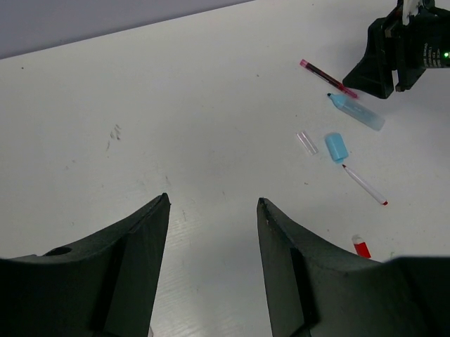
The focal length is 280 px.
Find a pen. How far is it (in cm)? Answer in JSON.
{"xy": [304, 63], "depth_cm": 46.7}
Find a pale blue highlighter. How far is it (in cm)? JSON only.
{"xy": [342, 102], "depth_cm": 45.0}
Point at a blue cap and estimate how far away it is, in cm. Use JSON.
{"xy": [333, 140], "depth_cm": 42.5}
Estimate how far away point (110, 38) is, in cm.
45.0
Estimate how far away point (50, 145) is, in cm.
40.1
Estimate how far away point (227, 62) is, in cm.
45.9
